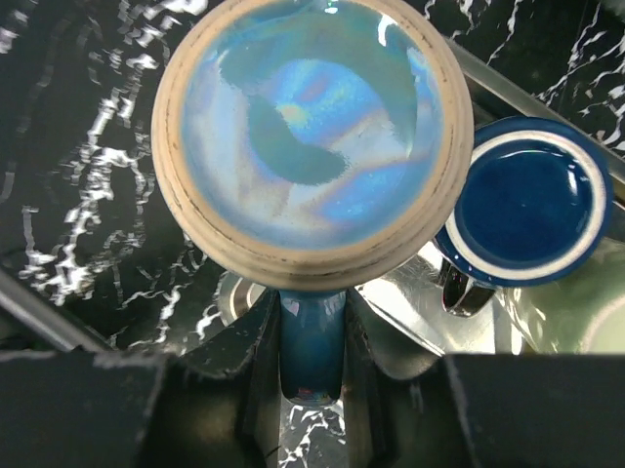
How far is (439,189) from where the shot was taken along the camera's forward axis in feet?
0.297

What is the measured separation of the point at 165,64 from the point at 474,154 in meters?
0.234

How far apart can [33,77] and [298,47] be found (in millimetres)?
323

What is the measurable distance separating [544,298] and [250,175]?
0.188 m

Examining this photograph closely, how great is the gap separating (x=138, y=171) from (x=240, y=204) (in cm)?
25.2

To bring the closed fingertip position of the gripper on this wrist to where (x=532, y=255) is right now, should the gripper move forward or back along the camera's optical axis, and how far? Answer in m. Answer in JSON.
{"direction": "forward", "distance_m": 0.031}

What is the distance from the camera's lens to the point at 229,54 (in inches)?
3.67

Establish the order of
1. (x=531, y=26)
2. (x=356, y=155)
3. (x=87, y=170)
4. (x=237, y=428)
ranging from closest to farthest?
(x=237, y=428)
(x=356, y=155)
(x=531, y=26)
(x=87, y=170)

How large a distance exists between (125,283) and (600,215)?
33.4 cm

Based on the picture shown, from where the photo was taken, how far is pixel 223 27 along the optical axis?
9.4 cm

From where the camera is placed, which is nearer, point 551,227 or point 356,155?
point 356,155

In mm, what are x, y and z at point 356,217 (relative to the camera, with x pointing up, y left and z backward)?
(5, -9, -89)

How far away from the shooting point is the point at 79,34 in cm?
29.3

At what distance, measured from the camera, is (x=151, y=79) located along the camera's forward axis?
0.947 ft

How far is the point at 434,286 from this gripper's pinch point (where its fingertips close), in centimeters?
15.3

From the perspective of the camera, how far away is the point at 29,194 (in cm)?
32.9

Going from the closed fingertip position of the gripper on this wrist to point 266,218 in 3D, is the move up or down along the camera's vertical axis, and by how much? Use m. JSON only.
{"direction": "up", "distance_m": 0.024}

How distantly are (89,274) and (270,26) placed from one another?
0.315m

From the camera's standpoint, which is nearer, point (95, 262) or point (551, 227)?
point (551, 227)

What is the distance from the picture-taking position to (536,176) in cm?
17.4

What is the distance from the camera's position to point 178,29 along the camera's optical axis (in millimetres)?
278

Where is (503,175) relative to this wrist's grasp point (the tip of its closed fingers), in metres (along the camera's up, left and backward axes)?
(0.048, -0.089, -0.027)

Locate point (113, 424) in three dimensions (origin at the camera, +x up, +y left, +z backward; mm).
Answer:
(-15, 17, -31)

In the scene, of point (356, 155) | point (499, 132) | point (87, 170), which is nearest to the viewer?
point (356, 155)

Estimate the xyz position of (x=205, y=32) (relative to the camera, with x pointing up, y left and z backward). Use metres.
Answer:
(0.051, 0.027, -0.094)

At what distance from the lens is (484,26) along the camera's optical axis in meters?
0.241

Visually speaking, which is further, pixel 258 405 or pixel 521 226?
pixel 521 226
